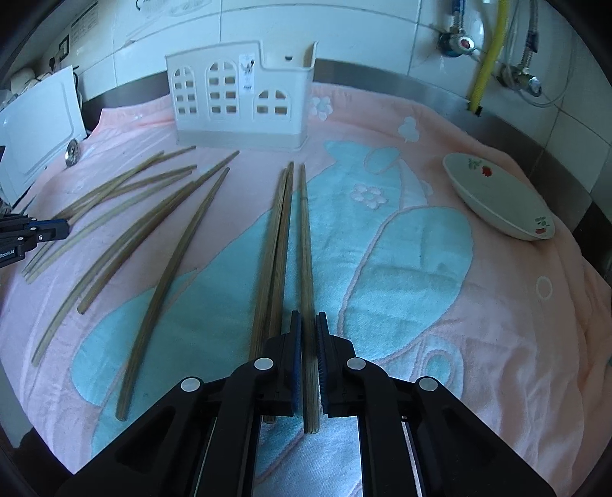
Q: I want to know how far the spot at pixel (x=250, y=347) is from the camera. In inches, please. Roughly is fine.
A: 5 inches
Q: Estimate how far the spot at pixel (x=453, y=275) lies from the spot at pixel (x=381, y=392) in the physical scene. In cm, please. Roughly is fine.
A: 14 centimetres
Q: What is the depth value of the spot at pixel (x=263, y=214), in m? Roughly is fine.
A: 0.19 metres
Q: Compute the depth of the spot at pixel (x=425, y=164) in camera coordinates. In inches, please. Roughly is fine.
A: 11 inches
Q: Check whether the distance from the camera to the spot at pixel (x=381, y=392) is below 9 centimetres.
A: yes
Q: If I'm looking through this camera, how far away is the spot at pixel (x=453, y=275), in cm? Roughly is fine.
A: 16 centimetres
